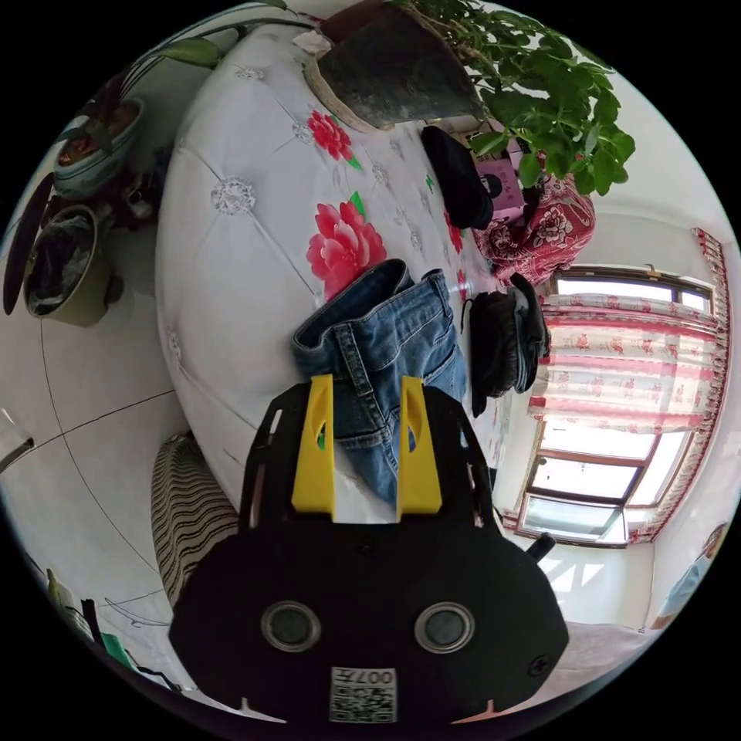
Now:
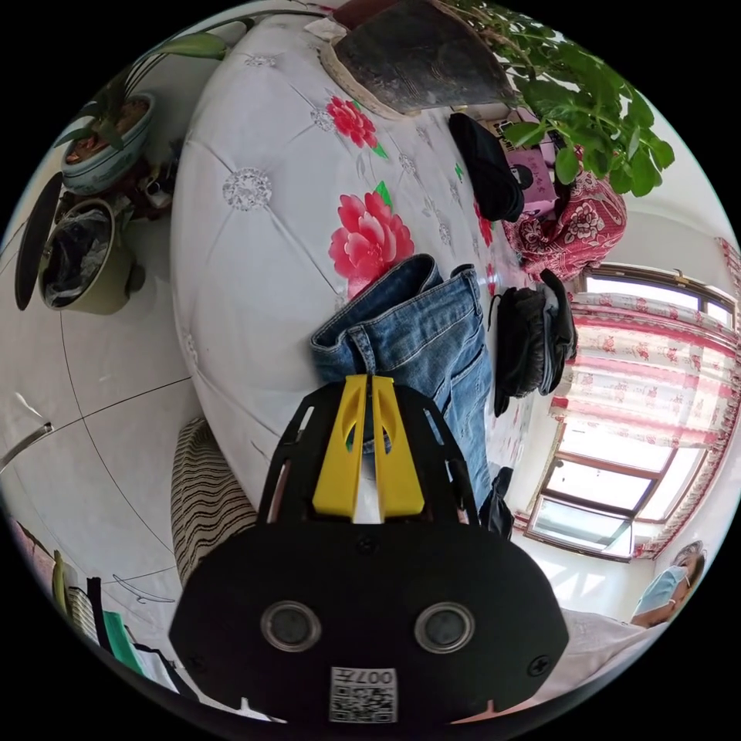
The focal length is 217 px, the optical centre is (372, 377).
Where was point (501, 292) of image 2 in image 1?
[472, 296]
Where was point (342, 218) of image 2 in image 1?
[319, 225]
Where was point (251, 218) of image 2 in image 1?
[236, 222]
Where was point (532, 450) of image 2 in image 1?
[513, 450]
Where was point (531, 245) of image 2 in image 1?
[501, 252]
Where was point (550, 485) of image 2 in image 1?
[536, 483]
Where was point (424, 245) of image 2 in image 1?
[396, 252]
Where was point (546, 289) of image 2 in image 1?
[516, 292]
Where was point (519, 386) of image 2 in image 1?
[494, 386]
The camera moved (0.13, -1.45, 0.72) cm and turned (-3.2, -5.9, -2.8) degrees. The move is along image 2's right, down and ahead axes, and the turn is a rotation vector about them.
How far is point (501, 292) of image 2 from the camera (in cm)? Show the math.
In image 1: (472, 296)
Lens distortion: too large to triangulate
Depth ≈ 60.4 cm
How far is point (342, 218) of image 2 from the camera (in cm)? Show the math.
In image 1: (319, 225)
Lens distortion: too large to triangulate
Depth ≈ 17.0 cm
